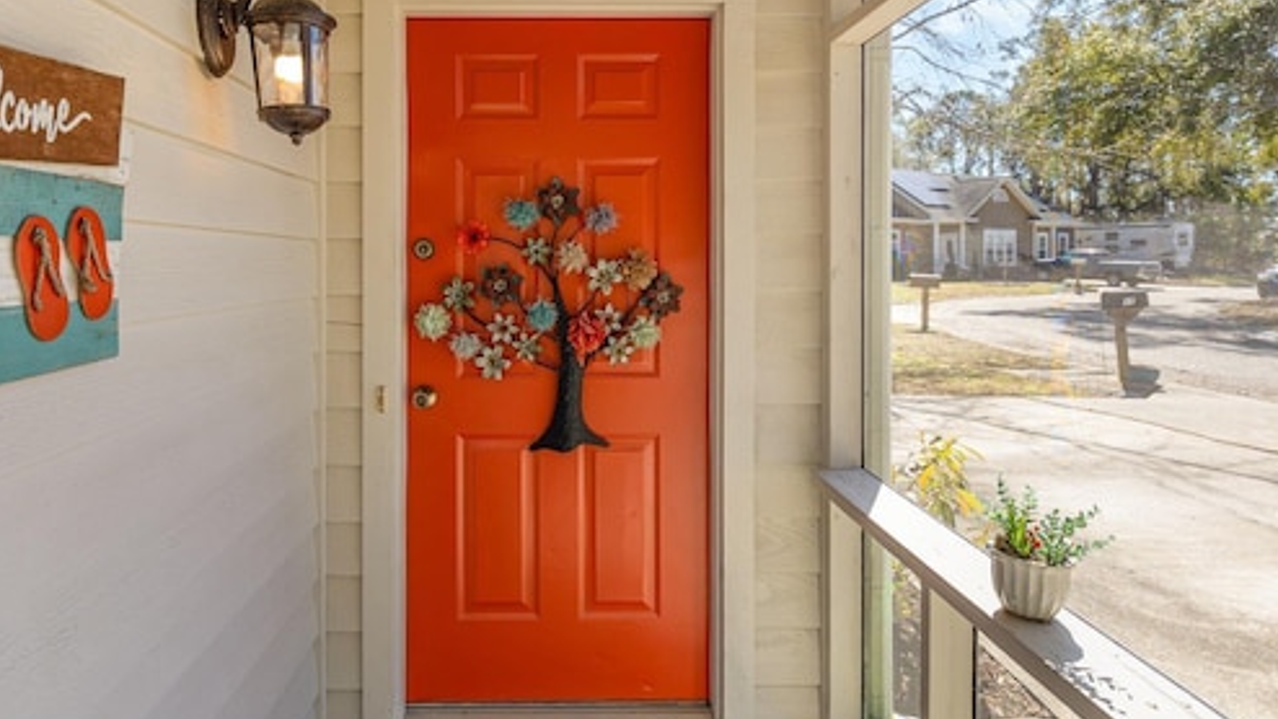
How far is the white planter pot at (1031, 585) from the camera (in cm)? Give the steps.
Opposite edges: (990, 568), (1071, 586)
Actual size: about 13.0 cm
Size in the image = sqrt((1071 - 990)^2 + (586 - 568)^2) = 83 px
Focal length: about 730 px
Distance from the camera = focal length * actual size / size in the image = 730 * 13.0 / 83 = 114.3 cm
